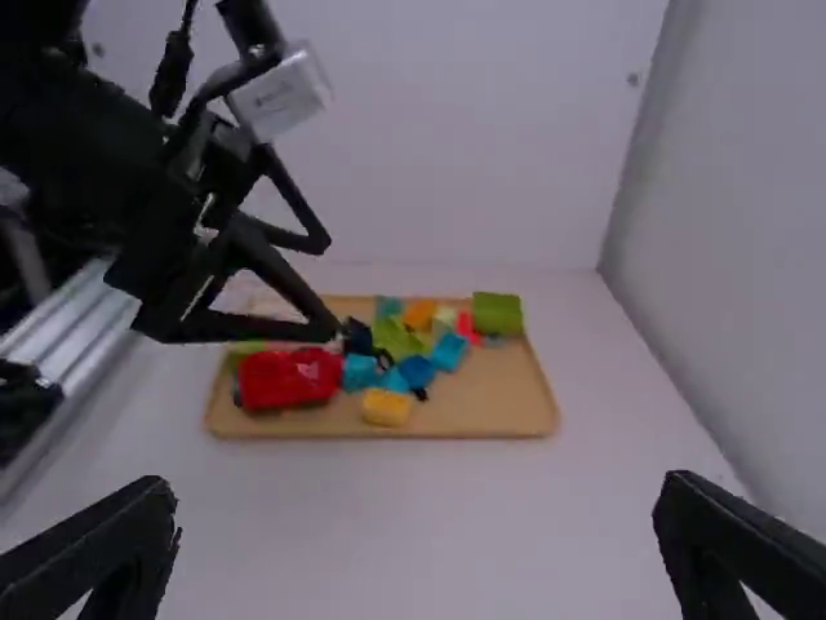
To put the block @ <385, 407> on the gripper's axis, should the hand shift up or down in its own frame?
down
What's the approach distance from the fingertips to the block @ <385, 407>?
359 mm
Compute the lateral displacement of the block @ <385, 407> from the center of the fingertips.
33 mm to the left
